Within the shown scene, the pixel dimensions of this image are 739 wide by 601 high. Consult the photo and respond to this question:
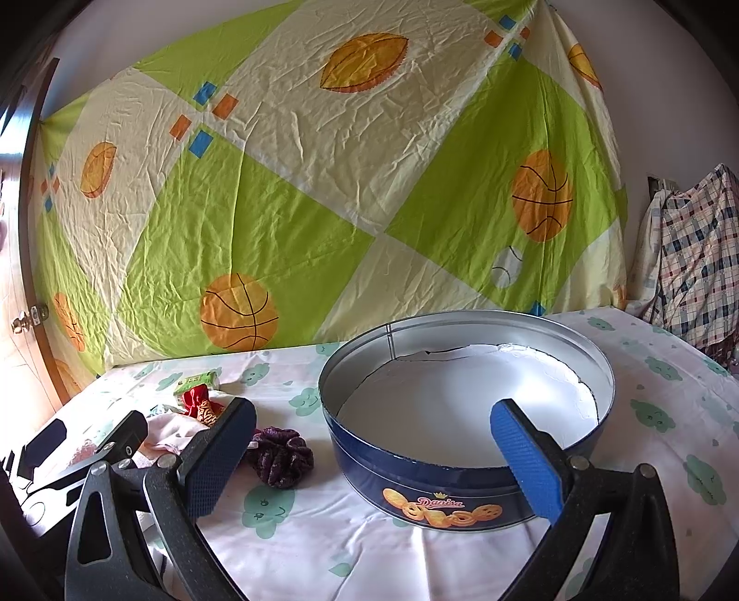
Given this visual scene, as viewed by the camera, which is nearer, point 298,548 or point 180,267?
point 298,548

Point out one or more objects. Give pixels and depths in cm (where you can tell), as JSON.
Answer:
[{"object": "dark scrunchie", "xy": [280, 458], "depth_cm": 20.7}, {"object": "tin", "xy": [467, 463]}]

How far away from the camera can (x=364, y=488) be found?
0.179 m

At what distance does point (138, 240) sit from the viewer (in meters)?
0.373

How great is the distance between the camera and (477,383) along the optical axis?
30.6cm

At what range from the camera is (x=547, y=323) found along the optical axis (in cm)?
28.9

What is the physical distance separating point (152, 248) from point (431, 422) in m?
0.515

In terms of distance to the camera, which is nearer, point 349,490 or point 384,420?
point 349,490

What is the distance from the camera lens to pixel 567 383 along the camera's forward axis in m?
0.250

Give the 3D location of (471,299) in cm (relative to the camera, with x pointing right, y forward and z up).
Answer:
(16.9, 46.3, 3.2)

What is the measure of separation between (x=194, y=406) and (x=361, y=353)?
20.4 centimetres

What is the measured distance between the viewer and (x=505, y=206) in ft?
1.343

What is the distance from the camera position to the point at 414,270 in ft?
1.476

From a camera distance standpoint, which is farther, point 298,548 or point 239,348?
point 239,348

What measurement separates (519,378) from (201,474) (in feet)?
1.035

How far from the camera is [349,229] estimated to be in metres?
0.401

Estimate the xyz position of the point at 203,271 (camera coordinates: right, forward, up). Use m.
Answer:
(-0.277, 0.403, 0.078)

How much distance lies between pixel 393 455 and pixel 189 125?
536 mm
